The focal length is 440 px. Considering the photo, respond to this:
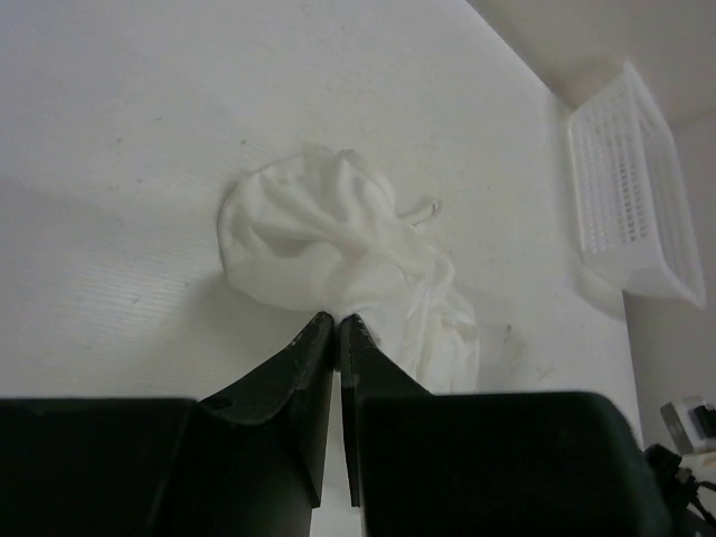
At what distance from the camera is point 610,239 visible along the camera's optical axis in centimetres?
60.7

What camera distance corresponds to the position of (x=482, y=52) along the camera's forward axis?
22.07 inches

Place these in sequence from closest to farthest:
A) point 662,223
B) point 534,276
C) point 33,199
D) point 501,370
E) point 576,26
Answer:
point 33,199 → point 501,370 → point 534,276 → point 576,26 → point 662,223

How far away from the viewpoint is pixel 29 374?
19.3cm

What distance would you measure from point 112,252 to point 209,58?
149 mm

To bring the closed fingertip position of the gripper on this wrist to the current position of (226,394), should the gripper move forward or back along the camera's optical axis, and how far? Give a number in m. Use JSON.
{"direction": "back", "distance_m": 0.068}

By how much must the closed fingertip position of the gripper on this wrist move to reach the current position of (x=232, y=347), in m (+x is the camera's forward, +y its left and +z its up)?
(0.109, 0.065, -0.026)

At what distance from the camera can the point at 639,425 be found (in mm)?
32

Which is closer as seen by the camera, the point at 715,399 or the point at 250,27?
the point at 250,27

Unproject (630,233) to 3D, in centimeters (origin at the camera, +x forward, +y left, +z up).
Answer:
(58.4, -38.0, 5.6)

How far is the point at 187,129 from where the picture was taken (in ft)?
0.88

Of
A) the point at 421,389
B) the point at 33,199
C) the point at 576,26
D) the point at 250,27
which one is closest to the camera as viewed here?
the point at 421,389

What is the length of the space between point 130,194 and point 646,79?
0.81 m

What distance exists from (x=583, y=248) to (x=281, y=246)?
1.764ft

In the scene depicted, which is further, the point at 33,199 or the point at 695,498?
the point at 695,498

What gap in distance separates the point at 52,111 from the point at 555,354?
53.6 centimetres

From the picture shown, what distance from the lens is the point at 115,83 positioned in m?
0.24

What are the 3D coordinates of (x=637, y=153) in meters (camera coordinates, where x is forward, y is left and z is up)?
(0.596, -0.397, 0.167)

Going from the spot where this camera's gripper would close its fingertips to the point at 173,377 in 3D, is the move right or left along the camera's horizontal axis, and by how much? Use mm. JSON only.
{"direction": "left", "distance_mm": 90}

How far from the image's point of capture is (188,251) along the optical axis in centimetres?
25.2

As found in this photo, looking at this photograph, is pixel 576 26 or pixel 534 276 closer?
pixel 534 276

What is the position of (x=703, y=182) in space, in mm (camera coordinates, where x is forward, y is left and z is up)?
(745, -611, 159)

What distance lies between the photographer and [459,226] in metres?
0.44

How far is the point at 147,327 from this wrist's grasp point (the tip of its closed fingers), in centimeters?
13.0

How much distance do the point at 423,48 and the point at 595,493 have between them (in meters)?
0.51

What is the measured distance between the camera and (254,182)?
0.28m

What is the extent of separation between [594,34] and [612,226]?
0.28 metres
